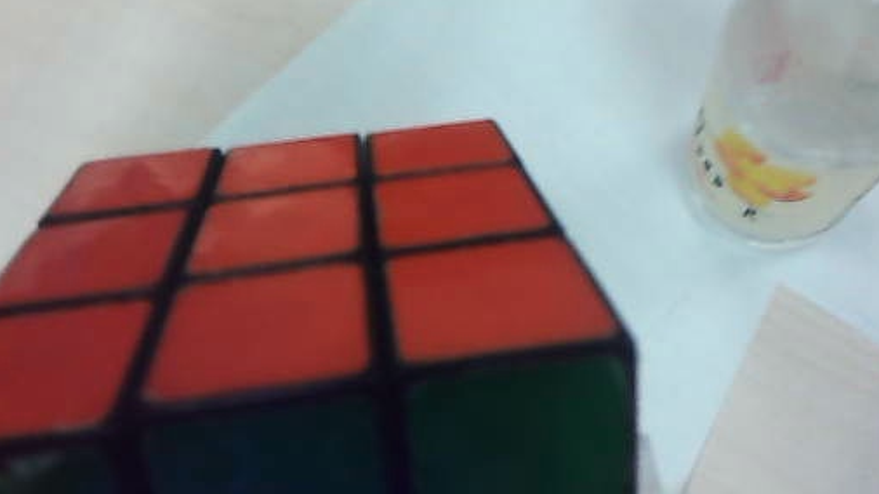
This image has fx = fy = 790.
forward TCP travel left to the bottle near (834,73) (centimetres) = 11.9
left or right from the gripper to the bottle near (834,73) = right
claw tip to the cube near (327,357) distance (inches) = 1.4
